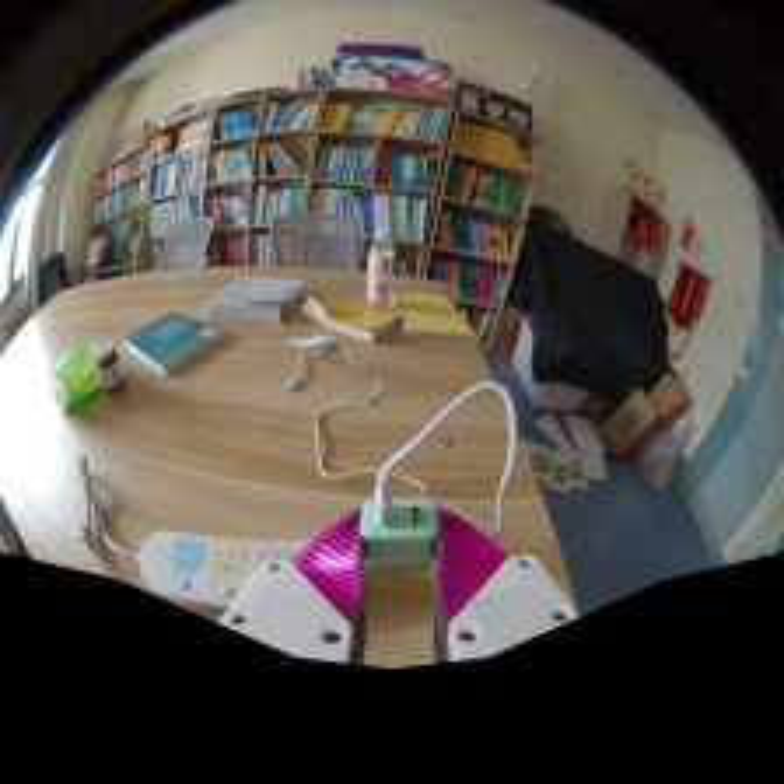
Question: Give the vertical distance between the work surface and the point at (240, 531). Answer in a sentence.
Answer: Its height is 0.0 centimeters.

